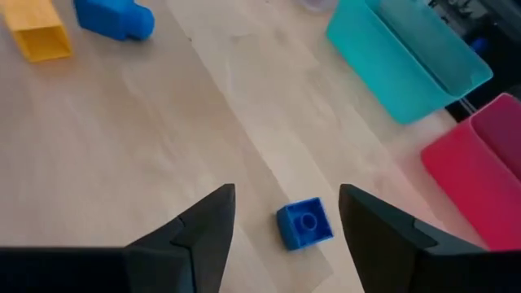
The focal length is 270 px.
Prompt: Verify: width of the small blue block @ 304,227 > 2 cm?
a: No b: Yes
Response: b: Yes

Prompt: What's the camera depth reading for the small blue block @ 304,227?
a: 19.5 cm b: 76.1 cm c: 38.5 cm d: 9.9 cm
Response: a: 19.5 cm

